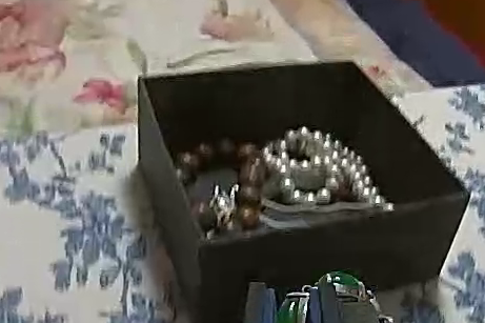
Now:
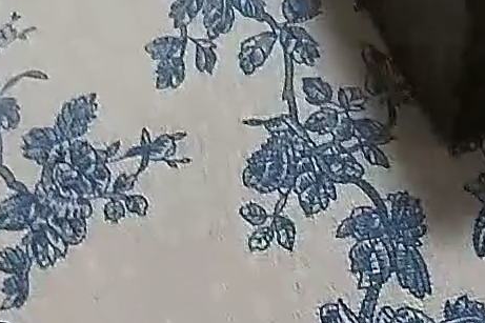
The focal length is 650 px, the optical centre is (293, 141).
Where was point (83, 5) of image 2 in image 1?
[14, 234]
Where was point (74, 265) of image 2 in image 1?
out of view
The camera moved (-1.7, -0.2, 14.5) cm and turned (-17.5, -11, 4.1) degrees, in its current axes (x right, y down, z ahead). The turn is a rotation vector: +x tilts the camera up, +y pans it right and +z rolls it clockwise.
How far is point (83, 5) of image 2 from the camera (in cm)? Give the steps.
Same point in image 1: (14, 234)
Lens distortion: too large to triangulate
Depth by eye ≈ 18.1 cm
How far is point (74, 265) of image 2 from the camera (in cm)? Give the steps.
Same point in image 1: out of view, so can't triangulate
Depth by eye ≈ 13.1 cm
